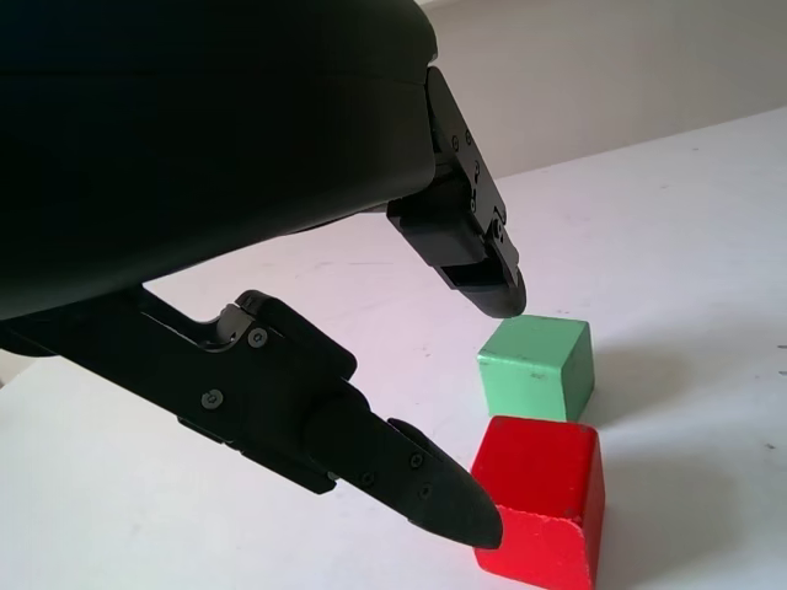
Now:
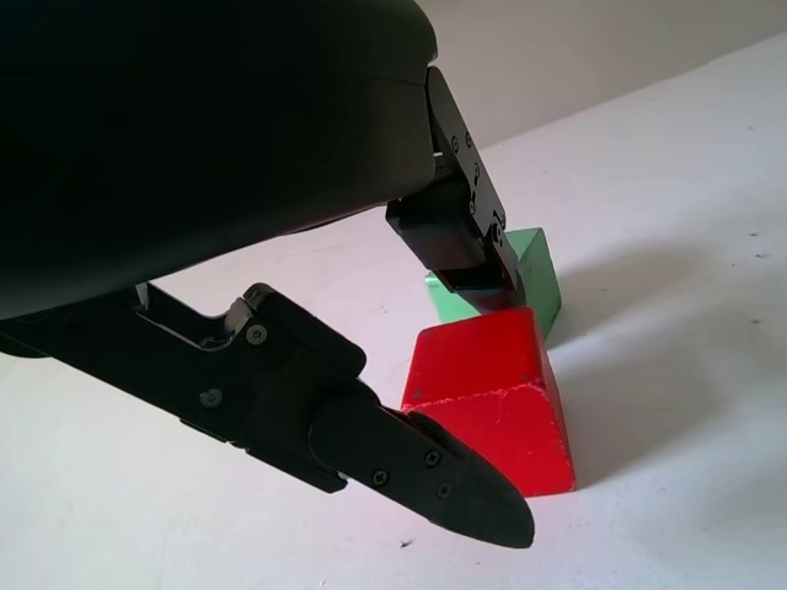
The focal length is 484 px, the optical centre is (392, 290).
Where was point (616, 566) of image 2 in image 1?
out of view
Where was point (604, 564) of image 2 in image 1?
out of view
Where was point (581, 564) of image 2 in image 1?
out of view
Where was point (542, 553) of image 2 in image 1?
out of view
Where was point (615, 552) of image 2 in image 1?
out of view
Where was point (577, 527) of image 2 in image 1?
out of view
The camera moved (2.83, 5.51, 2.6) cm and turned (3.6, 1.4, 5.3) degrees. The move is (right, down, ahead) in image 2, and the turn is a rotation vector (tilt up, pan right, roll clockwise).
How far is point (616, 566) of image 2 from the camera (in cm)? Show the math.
Same point in image 1: out of view, so can't triangulate
Estimated depth ≈ 13.6 cm
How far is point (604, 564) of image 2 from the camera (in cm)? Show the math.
Same point in image 1: out of view, so can't triangulate
Estimated depth ≈ 13.8 cm
